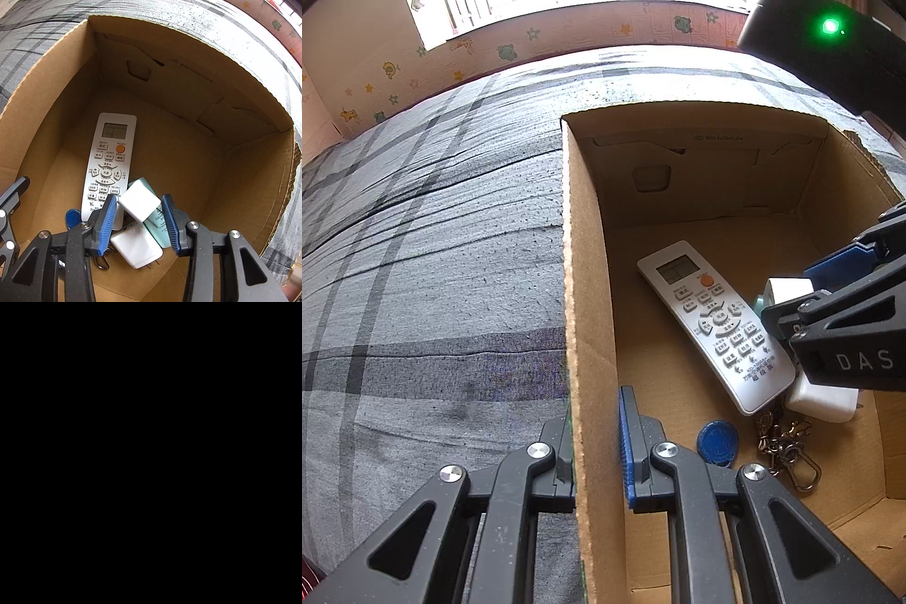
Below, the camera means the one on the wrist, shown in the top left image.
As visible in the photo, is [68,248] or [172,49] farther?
[172,49]

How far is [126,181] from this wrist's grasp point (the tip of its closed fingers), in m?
0.029

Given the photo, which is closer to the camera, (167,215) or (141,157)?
(167,215)

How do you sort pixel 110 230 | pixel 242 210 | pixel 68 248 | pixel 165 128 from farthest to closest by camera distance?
1. pixel 165 128
2. pixel 242 210
3. pixel 110 230
4. pixel 68 248

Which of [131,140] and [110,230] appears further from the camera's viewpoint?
[131,140]

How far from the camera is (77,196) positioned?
0.511 ft

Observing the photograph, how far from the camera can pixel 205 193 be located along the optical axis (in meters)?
0.172

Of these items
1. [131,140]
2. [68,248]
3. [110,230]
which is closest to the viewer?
[68,248]

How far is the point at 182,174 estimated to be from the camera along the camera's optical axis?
173 millimetres

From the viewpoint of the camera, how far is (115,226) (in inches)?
5.25

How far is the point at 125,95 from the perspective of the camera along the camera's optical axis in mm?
182

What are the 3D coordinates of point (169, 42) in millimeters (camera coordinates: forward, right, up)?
(90, 17, 86)

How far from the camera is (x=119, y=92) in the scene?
182mm

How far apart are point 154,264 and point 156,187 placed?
0.362ft

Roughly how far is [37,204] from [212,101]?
0.257 m

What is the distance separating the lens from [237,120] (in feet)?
0.427

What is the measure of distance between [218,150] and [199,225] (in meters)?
0.132

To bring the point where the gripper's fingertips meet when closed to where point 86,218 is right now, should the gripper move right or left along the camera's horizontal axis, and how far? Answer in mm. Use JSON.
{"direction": "left", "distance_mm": 60}

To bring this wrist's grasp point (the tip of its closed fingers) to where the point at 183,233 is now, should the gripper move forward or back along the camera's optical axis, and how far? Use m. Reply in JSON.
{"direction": "back", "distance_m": 0.054}

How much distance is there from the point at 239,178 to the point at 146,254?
13.4cm

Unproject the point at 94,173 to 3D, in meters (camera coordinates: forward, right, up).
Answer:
(0.142, -0.060, -0.024)

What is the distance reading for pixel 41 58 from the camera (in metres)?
0.068

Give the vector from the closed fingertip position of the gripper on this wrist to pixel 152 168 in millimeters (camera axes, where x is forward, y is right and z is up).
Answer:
(45, 11, 24)

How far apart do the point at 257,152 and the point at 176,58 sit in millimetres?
126

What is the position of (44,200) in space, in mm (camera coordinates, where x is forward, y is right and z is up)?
(149, -147, -66)

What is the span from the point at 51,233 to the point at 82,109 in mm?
181

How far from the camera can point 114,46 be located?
0.112 metres
